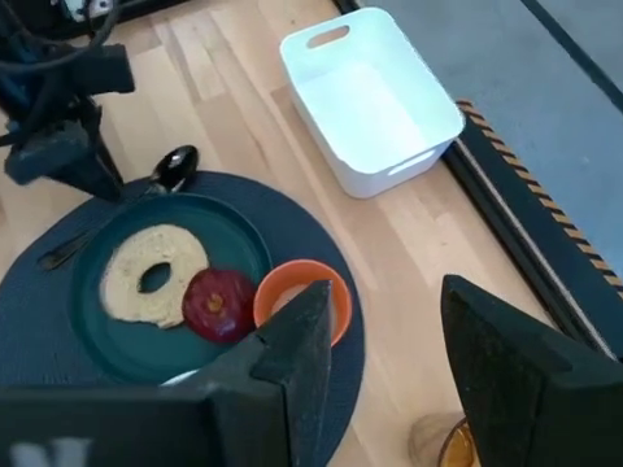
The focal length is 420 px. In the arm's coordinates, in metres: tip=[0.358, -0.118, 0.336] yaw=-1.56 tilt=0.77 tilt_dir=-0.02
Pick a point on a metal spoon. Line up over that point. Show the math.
Metal spoon: pixel (174, 165)
Where the gripper would land: (341, 384)
Error right in the picture ≈ -0.187 m
Error up in the picture ≈ 0.226 m
Picture right, in the arm's axes = (cos(yaw), sin(yaw)) = (cos(-1.56), sin(-1.56)) = (0.011, -1.000)
Picture up, in the arm's axes = (-sin(yaw), cos(yaw)) = (1.000, 0.011)
Move = error right * picture right + error up * picture up = -0.187 * (0.011, -1.000) + 0.226 * (1.000, 0.011) = (0.224, 0.189) m
New position = tip + move = (0.358, -0.118) + (0.224, 0.189) = (0.582, 0.071) m
Distance to move = sqrt(0.224^2 + 0.189^2) = 0.293 m
Lined up before moving (within 0.02 m)? 0.293 >= 0.02, so no
